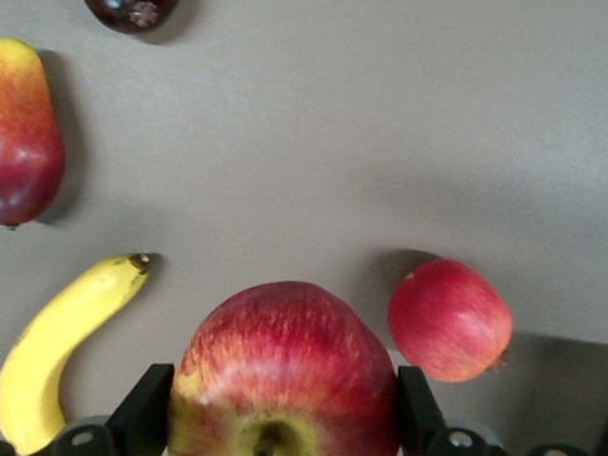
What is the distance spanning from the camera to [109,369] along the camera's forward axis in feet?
1.280

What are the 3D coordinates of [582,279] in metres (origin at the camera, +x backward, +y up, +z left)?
(-0.356, -0.038, -0.207)

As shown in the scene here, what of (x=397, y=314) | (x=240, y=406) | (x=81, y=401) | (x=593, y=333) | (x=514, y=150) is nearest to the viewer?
(x=240, y=406)

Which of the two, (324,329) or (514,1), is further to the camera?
(514,1)

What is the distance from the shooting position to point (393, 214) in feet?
1.160

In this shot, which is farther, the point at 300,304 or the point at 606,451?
the point at 606,451

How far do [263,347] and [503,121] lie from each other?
0.904 ft

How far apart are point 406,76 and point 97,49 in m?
0.218

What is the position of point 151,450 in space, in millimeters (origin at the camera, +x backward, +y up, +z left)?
(-133, -60, 41)

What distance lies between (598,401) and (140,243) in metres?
0.373

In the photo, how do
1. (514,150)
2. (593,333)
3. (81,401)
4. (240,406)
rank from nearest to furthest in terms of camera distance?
1. (240,406)
2. (514,150)
3. (593,333)
4. (81,401)

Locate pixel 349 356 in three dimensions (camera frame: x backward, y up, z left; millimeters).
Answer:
(-136, -35, -13)

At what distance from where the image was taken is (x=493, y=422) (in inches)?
15.03

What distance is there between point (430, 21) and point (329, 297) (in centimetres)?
24.8

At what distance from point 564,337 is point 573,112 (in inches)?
6.59

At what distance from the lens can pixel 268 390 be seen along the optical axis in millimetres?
129

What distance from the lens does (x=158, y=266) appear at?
37.1 centimetres

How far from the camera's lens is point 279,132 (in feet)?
1.136

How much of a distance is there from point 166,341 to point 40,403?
0.099 m

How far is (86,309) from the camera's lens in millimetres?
342

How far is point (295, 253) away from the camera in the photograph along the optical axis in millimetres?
363

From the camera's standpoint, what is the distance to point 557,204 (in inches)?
13.62

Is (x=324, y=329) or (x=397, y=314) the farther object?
(x=397, y=314)
